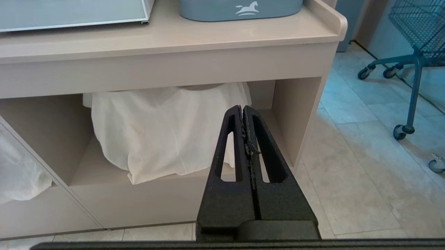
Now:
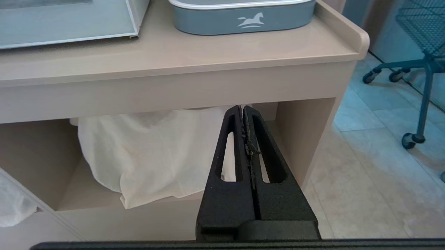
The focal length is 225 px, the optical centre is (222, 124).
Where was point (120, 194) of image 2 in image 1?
[127, 172]
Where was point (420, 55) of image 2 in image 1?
[410, 51]
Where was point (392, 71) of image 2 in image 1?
[386, 68]
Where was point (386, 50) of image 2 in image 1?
[380, 48]
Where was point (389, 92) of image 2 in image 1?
[383, 88]
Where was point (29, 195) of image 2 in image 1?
[46, 169]
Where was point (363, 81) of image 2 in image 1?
[358, 77]
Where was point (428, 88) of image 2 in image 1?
[417, 80]
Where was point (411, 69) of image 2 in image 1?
[404, 66]
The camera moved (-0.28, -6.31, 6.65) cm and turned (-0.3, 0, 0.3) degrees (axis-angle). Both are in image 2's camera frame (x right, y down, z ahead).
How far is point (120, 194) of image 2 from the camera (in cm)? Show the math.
Match in image 1: (127, 172)
Lens distortion: small
Corrected for the turn = (127, 172) rotated by (0.3, 0, -0.3) degrees = (127, 171)
Shift in y = 171 - 194 = -23 px
Pixels from centre = 171 - 124 = 47 px
Depth = (focal length · move down - pixels from centre · move ahead) / shift = (225 · (-6.31) - 47 · 6.65) / (-23) = (-1419.75 - 312.55) / (-23) = -1732.3 / (-23) = 75.3 cm
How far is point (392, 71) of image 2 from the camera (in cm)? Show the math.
Match in image 1: (386, 68)
Lens distortion: small
Corrected for the turn = (386, 68) rotated by (0.3, 0, -0.3) degrees = (386, 66)
Shift in x = 386 - 392 = -6 px, too small to triangulate
Estimated depth ≈ 187.5 cm
